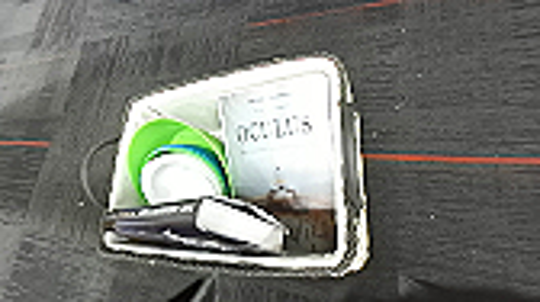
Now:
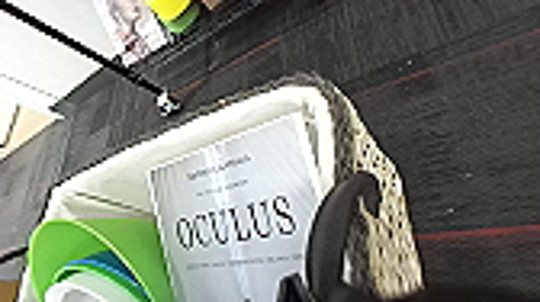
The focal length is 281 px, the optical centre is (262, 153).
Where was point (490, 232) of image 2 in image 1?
[402, 158]
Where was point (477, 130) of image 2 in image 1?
[422, 65]
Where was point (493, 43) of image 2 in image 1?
out of view
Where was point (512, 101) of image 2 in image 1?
[460, 44]
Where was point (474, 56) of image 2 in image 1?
out of view
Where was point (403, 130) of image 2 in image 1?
[356, 54]
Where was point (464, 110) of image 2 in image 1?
[417, 45]
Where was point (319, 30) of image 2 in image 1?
out of view
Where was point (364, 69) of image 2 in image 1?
out of view
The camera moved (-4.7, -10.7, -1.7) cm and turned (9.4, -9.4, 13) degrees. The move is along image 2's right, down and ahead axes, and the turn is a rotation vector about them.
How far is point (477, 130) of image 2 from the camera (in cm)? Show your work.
In image 1: (422, 65)
Lens distortion: small
With the camera's turn undone = (422, 65) rotated by (-9.4, 9.4, -13) degrees = (458, 66)
Shift in y = 66 - 130 = -64 px
Pixels from centre = 66 - 153 = -87 px
Depth = (focal length * move down - pixels from centre * move ahead) / shift = (281 * (-10.7) - (-87) * (-1.7)) / (-64) = (-3006.7 - 147.9) / (-64) = -3154.6 / (-64) = 49.3 cm
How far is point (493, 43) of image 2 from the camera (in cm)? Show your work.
In image 1: out of view, so can't triangulate
Depth ≈ 51.8 cm
